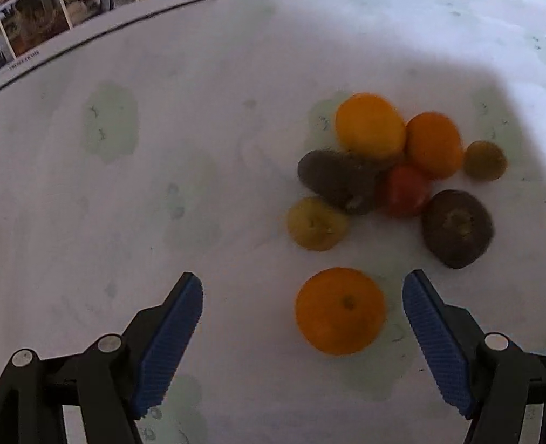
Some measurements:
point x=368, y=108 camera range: 16.0 centimeters
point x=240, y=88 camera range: 20.3 centimeters
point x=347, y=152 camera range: 15.2 centimeters
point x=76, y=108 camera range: 20.5 centimeters
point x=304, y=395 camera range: 14.4 centimeters
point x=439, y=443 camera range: 13.0 centimeters
